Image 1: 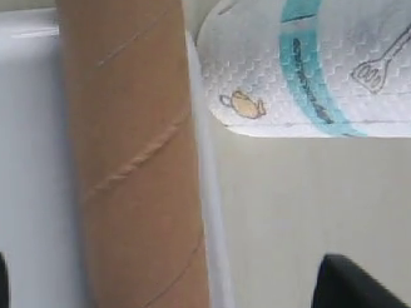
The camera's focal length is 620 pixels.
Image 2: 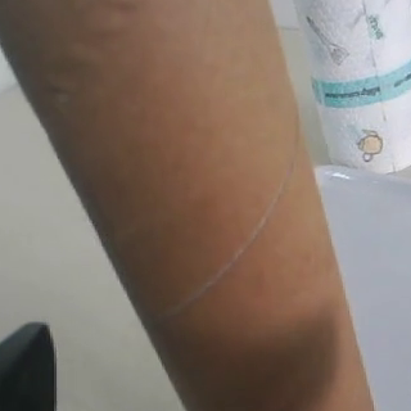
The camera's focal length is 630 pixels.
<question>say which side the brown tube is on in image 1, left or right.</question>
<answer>left</answer>
